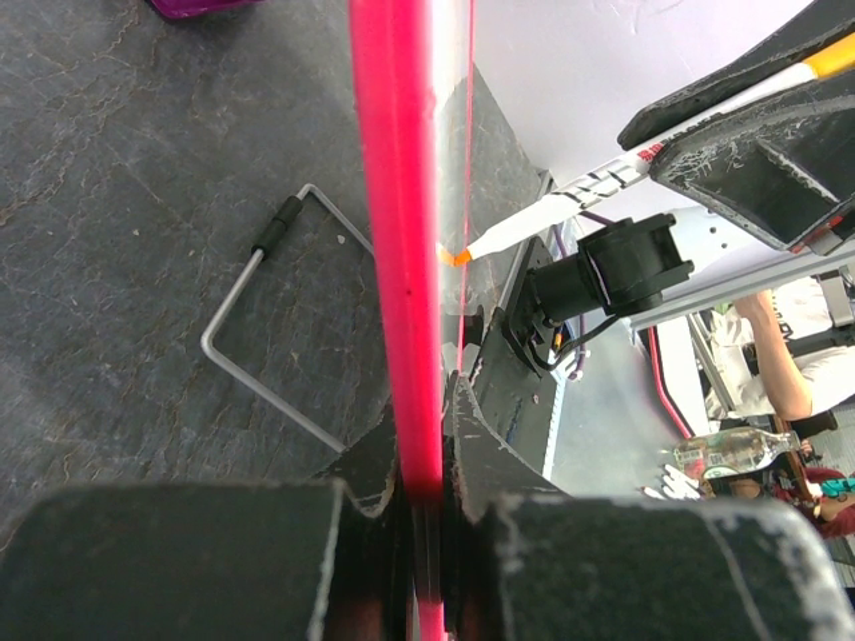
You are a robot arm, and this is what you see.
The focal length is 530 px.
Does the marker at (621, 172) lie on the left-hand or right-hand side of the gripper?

Right.

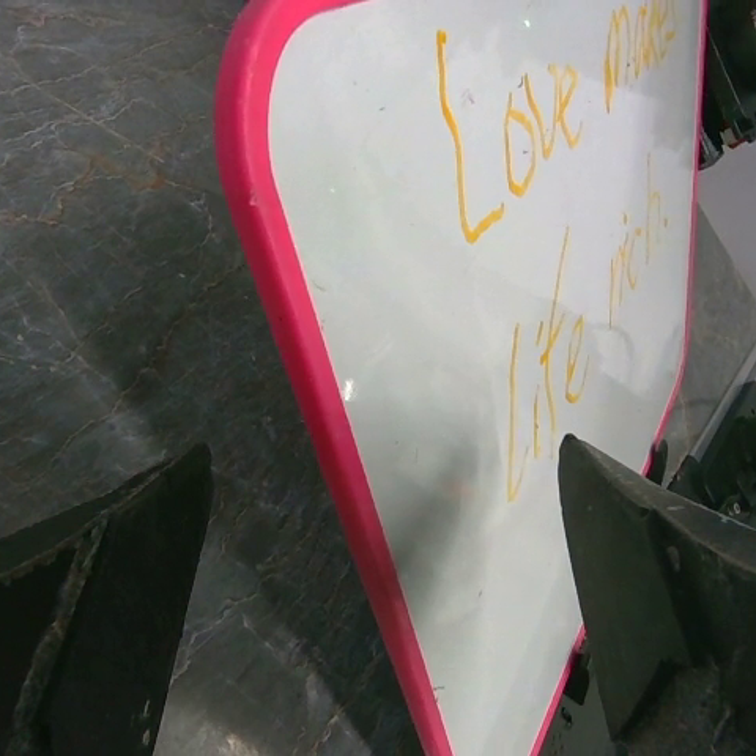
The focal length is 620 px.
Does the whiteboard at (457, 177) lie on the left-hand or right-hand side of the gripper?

Right.

